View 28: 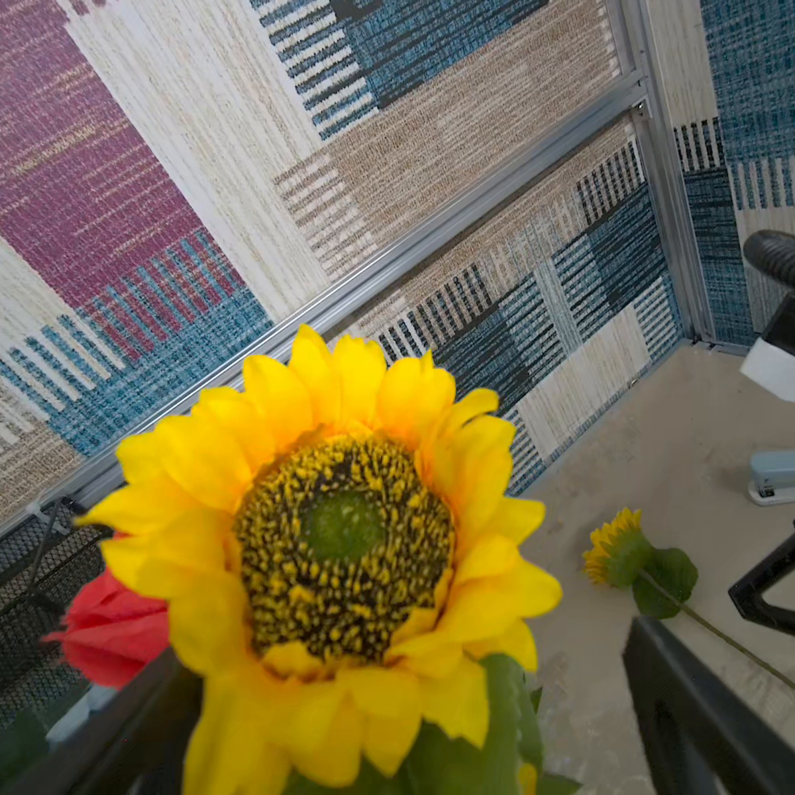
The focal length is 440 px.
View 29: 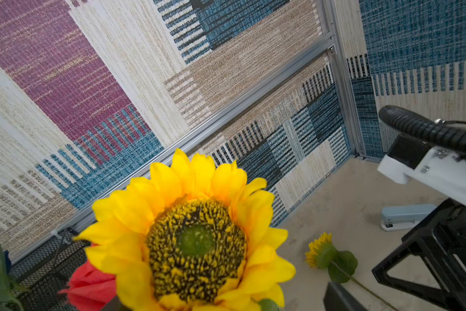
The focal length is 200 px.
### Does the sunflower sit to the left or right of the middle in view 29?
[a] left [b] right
[b] right

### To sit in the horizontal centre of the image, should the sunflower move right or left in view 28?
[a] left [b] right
[a] left

